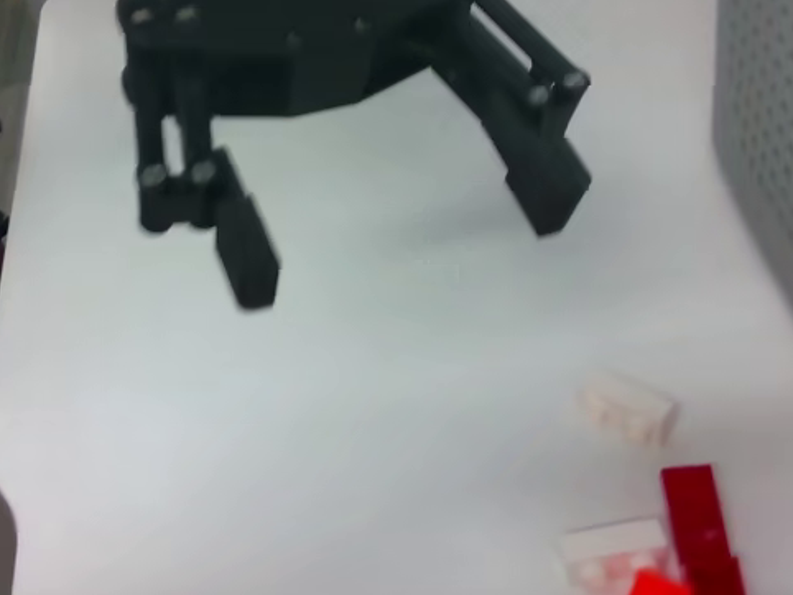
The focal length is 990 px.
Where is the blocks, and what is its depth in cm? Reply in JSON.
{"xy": [691, 525], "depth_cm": 30.9}
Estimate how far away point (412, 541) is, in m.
0.337
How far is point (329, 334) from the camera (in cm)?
41.0
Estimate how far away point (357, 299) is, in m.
0.420
